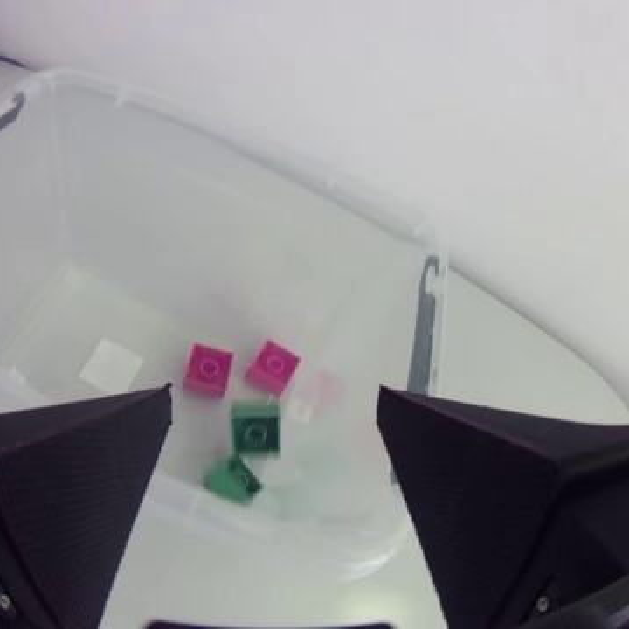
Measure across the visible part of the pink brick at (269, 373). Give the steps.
Actual size ≈ 3.6 cm
Edges: (260, 388), (284, 350)
Apparent size = √((284 - 260)² + (388 - 350)²) = 45 px
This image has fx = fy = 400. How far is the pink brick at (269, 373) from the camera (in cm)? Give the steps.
Distance = focal length · actual size / apparent size = 400 · 3.6 / 45 = 32.0 cm
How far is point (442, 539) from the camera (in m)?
0.07
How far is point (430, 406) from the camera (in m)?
0.08
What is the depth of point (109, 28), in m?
0.44
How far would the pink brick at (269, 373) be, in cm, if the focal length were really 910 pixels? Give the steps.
Distance = focal length · actual size / apparent size = 910 · 3.6 / 45 = 72.8 cm
